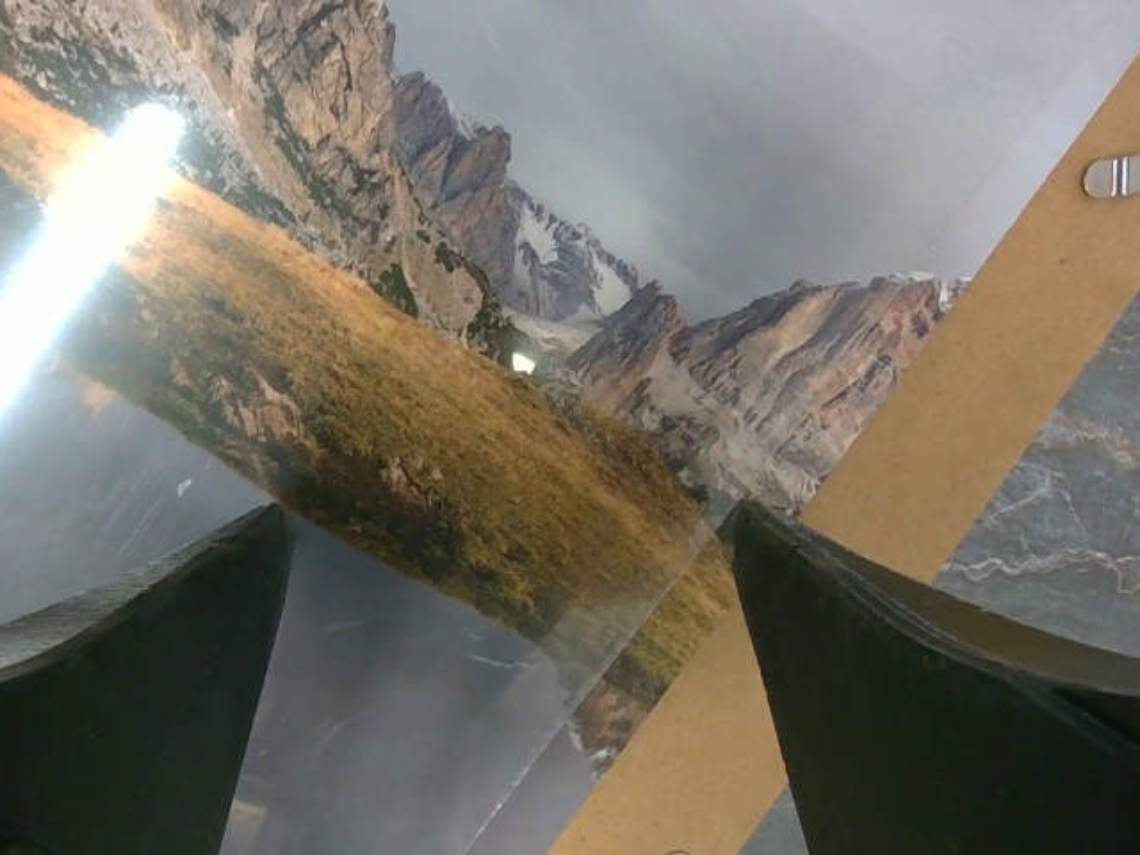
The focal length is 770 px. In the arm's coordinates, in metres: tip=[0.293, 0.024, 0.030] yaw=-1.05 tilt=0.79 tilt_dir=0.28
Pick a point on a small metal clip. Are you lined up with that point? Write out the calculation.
Small metal clip: at (1133, 173)
Going straight down, the gripper lands at: (498, 508)
Gap right in the image ≈ 0.134 m
Gap up in the image ≈ 0.069 m
Image right, in the arm's axes = (cos(yaw), sin(yaw)) = (cos(-1.05), sin(-1.05)) = (0.498, -0.867)
Image up, in the arm's axes = (-sin(yaw), cos(yaw)) = (0.867, 0.498)
Move = gap right × image right + gap up × image up = 0.134 × (0.498, -0.867) + 0.069 × (0.867, 0.498) = (0.127, -0.082) m
Target = tip + move = (0.293, 0.024) + (0.127, -0.082) = (0.420, -0.058) m
Distance to move = √(0.127² + (-0.082)²) = 0.151 m
Lined up (within 0.02 m)? 0.151 ≥ 0.02, so no
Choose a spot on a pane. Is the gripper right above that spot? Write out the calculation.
Pane: at (499, 382)
Going straight down, the gripper lands at: (498, 508)
Gap right in the image ≈ 0.000 m
Gap up in the image ≈ 0.026 m
Image right, in the arm's axes = (cos(yaw), sin(yaw)) = (cos(-1.05), sin(-1.05)) = (0.498, -0.867)
Image up, in the arm's axes = (-sin(yaw), cos(yaw)) = (0.867, 0.498)
Move = gap right × image right + gap up × image up = 0.000 × (0.498, -0.867) + 0.026 × (0.867, 0.498) = (0.023, 0.013) m
Target = tip + move = (0.293, 0.024) + (0.023, 0.013) = (0.316, 0.037) m
Distance to move = √(0.023² + 0.013²) = 0.026 m
Lined up (within 0.02 m)? 0.026 ≥ 0.02, so no
